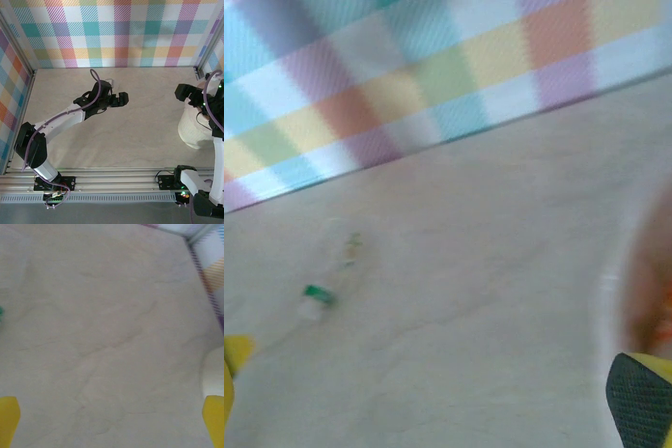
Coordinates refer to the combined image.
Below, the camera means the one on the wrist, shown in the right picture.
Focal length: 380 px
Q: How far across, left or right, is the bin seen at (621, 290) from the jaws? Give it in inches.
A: Maybe 3.4 in right.
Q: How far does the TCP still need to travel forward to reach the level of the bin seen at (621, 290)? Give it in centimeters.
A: Around 6.7 cm to go.
